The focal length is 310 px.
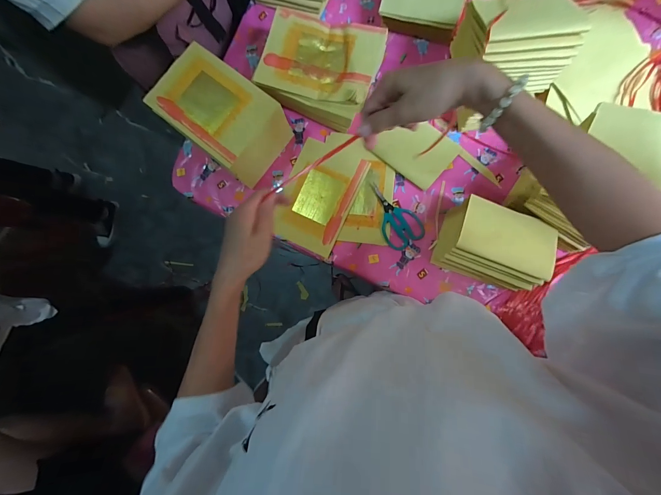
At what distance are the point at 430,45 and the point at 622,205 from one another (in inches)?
23.11

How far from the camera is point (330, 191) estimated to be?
683 mm

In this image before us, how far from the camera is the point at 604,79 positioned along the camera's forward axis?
58.7cm

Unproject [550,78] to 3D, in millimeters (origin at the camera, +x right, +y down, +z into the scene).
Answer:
(400, -306, 555)

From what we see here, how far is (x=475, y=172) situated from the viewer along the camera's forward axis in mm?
653

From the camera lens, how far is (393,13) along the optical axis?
632 millimetres

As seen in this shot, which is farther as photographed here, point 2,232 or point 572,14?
point 2,232

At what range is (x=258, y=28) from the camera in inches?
28.72

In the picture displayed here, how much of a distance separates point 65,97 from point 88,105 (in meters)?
0.138

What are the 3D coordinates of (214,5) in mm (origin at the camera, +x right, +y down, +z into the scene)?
(-277, -578, 730)

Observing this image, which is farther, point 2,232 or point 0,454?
point 2,232

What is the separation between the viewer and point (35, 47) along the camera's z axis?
1.297 metres

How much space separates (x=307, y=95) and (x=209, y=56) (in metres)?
0.203

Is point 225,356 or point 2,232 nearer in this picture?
point 225,356

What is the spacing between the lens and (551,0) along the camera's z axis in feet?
1.657

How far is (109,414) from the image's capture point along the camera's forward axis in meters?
0.895

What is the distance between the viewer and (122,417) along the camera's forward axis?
3.047 feet

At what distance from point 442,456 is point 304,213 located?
55.7cm

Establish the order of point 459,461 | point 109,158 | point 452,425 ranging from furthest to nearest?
1. point 109,158
2. point 452,425
3. point 459,461

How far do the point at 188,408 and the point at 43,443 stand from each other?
66.9 cm

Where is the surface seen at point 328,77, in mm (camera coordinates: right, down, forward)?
(-4, -336, 603)

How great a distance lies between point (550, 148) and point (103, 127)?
6.473 ft

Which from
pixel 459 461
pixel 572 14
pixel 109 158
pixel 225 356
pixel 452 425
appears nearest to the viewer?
pixel 459 461
